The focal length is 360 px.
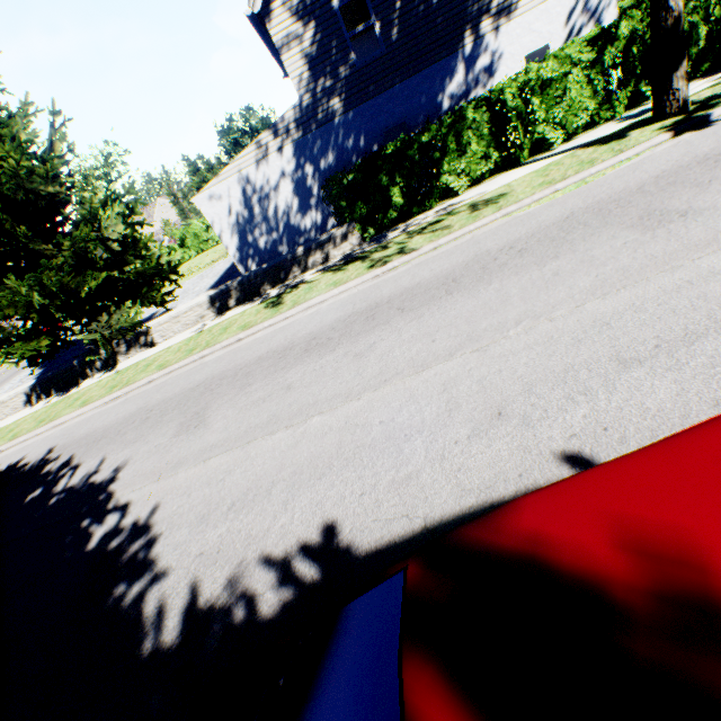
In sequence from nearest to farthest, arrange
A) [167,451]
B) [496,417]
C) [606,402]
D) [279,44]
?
[606,402], [496,417], [167,451], [279,44]

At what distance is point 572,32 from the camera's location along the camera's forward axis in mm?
11555

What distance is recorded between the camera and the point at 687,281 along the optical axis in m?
3.91

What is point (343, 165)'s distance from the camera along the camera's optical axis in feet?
42.7

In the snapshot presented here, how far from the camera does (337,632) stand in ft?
4.15

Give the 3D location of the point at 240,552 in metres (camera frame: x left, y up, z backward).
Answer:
(1.19, -1.91, -3.58)

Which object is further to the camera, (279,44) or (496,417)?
(279,44)

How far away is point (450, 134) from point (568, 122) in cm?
323

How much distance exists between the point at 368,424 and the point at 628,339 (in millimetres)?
2844

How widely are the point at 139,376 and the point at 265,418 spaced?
259 inches

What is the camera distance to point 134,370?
10836 millimetres

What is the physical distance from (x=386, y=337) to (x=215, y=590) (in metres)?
3.96

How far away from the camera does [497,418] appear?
3535 millimetres

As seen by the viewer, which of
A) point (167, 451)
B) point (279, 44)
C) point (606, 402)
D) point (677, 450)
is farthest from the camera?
point (279, 44)

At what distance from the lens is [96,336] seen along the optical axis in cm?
1095

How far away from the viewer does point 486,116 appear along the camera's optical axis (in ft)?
32.3

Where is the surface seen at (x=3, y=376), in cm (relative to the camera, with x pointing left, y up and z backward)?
(2584, -118, -2612)

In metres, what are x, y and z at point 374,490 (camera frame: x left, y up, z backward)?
(-0.14, -1.26, -3.48)

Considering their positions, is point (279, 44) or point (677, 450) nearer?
point (677, 450)

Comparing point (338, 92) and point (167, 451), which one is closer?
point (167, 451)

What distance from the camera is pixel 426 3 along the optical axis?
11.0 meters

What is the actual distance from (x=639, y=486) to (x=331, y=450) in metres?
3.46

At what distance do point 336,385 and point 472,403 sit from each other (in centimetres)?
215
